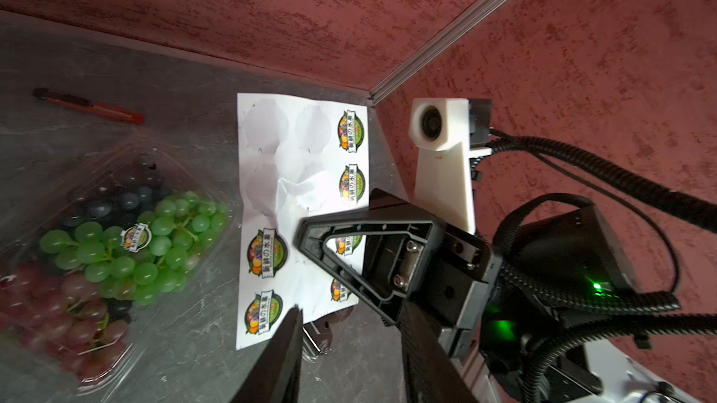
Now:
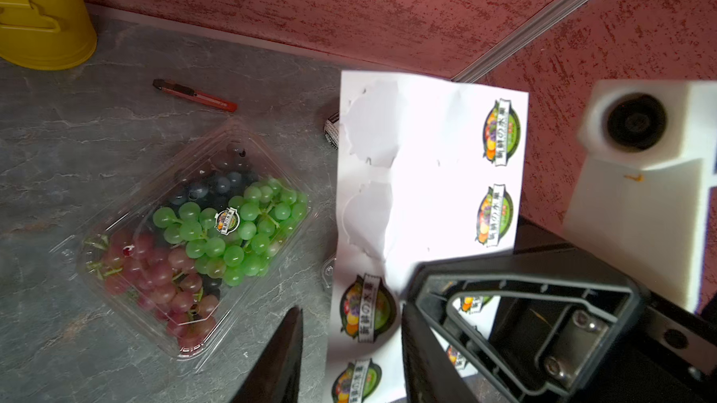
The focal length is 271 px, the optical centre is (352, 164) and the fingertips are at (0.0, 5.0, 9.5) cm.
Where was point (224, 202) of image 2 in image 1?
[132, 219]
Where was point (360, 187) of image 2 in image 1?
[255, 167]
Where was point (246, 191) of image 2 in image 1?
[158, 205]
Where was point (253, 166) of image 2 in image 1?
[166, 179]
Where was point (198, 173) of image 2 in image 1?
[98, 190]
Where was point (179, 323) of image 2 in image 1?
[79, 352]
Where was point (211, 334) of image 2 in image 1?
[119, 359]
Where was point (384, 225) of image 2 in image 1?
[274, 192]
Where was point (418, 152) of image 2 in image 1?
[293, 144]
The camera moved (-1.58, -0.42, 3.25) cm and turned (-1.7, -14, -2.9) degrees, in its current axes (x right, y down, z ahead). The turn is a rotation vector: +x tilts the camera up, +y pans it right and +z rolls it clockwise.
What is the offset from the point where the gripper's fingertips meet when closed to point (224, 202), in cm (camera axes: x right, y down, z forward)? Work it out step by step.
In image 1: (132, 219)
Lens distortion: small
With the camera's turn undone = (132, 219) rotated by (1.7, 14, 2.9) degrees = (224, 195)
Parallax in y = 195 - 202 = -7 px, too small to triangulate
Estimated depth ~ 29.2 cm
Right of the camera ~ -13.8 cm
Down from the camera ~ 3.8 cm
From the fingertips = (right, down, depth) - fingertips = (-13.8, 3.8, 29.2) - (0.0, 5.0, 9.5) = (-13.8, -1.2, 19.7) cm
Would the fingertips close on that exact spot? no
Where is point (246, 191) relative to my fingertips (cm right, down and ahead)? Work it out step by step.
In image 1: (158, 205)
Lens distortion: small
With the camera's turn undone = (158, 205) rotated by (1.7, 14, 2.9) degrees = (244, 185)
Parallax in y = 185 - 191 = -6 px, too small to triangulate
Estimated depth ~ 29.5 cm
Right of the camera ~ -11.5 cm
Down from the camera ~ 2.7 cm
From the fingertips = (right, down, depth) - fingertips = (-11.5, 2.7, 29.5) - (0.0, 5.0, 9.5) = (-11.5, -2.3, 20.0) cm
Would the fingertips close on that exact spot? no
